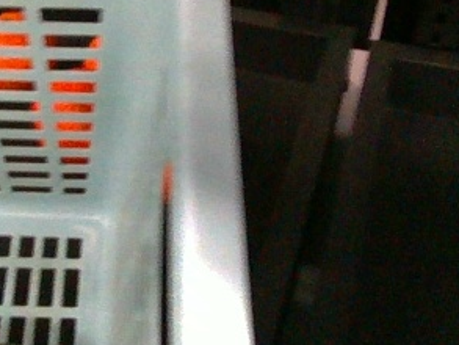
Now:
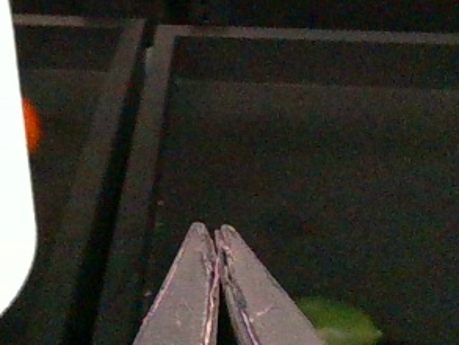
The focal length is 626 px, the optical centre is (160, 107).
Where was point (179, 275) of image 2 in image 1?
on the gripper
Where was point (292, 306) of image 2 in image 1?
on the gripper
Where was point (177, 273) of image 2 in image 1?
on the gripper
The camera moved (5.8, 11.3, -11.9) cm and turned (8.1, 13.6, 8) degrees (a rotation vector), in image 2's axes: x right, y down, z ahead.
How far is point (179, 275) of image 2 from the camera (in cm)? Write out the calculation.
In image 1: it moves with the camera, so can't triangulate
Depth ≈ 8.4 cm
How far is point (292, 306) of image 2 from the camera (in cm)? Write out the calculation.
In image 1: it moves with the camera, so can't triangulate
Depth ≈ 7.7 cm
